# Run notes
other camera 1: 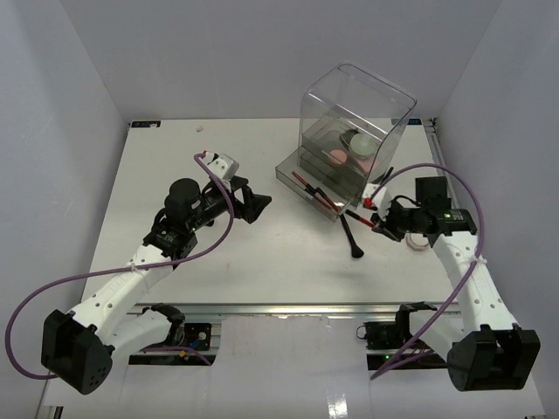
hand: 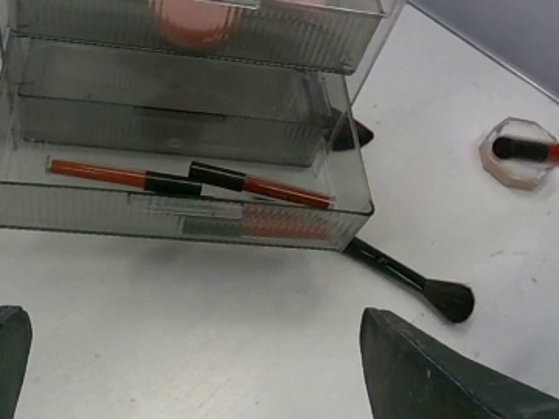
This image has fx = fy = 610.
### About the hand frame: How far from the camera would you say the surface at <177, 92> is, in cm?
44.5

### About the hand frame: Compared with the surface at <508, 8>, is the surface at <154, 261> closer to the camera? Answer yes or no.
yes

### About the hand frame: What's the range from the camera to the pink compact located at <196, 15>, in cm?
39.5

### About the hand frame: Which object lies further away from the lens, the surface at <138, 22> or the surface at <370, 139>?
surface at <370, 139>

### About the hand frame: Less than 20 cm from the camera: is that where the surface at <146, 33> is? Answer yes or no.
no

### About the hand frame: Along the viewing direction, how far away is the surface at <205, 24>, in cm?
40.1

